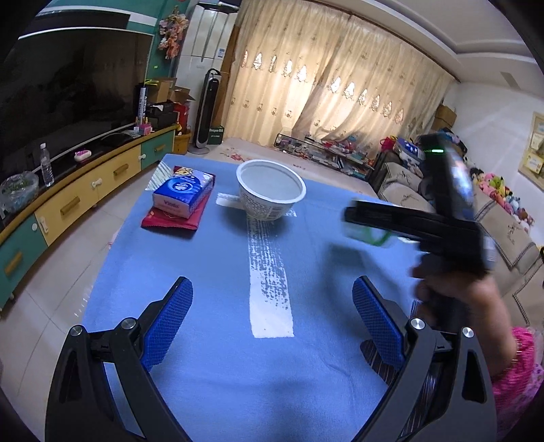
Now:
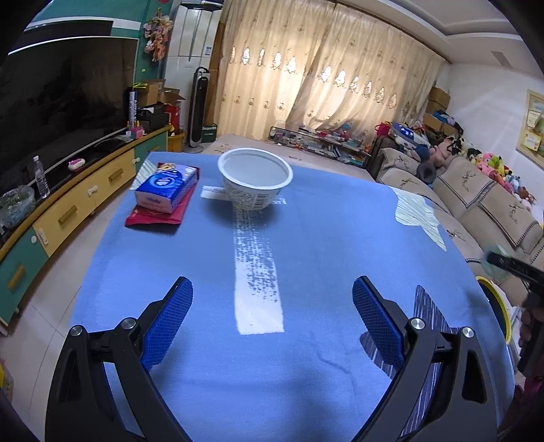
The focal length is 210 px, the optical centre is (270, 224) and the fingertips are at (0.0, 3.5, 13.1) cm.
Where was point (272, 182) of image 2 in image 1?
[287, 196]
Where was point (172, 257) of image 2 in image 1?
[187, 261]
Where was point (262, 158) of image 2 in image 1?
[277, 171]
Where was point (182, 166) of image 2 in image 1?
[199, 172]
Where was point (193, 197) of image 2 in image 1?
[208, 203]
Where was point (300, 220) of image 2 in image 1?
[309, 233]
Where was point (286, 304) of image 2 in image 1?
[296, 312]
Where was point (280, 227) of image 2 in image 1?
[291, 238]
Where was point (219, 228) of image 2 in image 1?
[233, 236]
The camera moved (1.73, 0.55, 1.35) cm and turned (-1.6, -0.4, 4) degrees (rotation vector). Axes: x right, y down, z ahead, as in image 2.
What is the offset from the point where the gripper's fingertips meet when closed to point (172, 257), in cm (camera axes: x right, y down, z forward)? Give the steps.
Match in image 1: (187, 261)
Lens distortion: too large to triangulate
Depth by eye ≈ 18.6 cm
Right of the camera ≈ -9.5 cm
Down from the camera ≈ 3.2 cm
Offset = (right, down, depth) - fingertips = (-9.5, 3.2, 18.6) - (0.0, 3.5, 13.1) = (-9.5, -0.3, 5.5) cm
Between the fingers? no
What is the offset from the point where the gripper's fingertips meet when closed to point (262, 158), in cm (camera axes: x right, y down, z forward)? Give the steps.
Match in image 1: (277, 171)
Lens distortion: small
Without the rotation = (277, 171) rotated by (1.6, 0.4, -4) degrees = (275, 164)
Parallax in x = 275 - 262 = 13 px
Pixels from centre = 275 - 270 = 5 px
Depth = (focal length × move right - pixels from centre × move ahead) / parallax = (210 × 1.73 - 5 × 1.35) / 13 = (363.3 - 6.75) / 13 = 356.55 / 13 = 27.4 cm
Right of the camera ≈ -1.1 cm
Down from the camera ≈ -8.9 cm
Offset = (right, down, depth) - fingertips = (-1.1, -8.9, 27.4) - (0.0, 3.5, 13.1) = (-1.1, -12.4, 14.3) cm
Between the fingers? no
